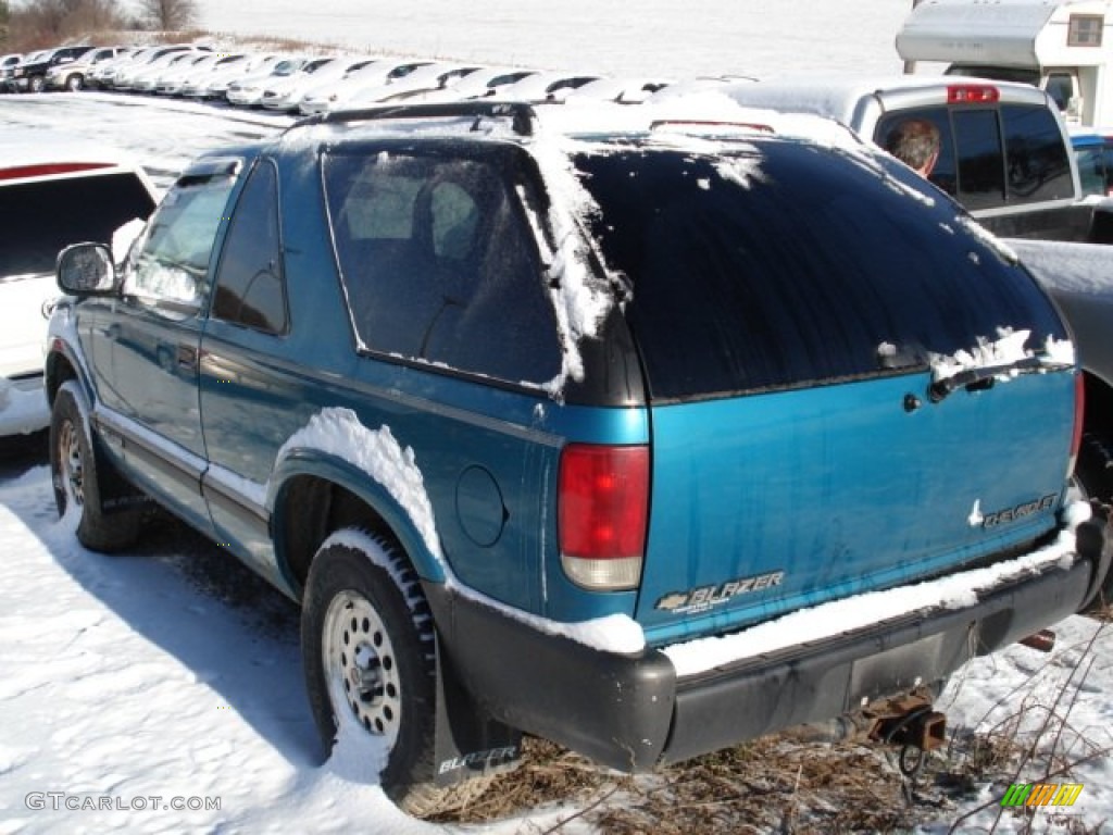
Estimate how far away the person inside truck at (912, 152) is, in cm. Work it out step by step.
Edge pixels: (893, 130), (937, 161)
Actual size ≈ 26.9 cm
Apparent size = sqrt((937 - 893)^2 + (161 - 130)^2) = 54 px
Focal length ≈ 1230 px
Depth = focal length * actual size / apparent size = 1230 * 26.9 / 54 = 612.7 cm
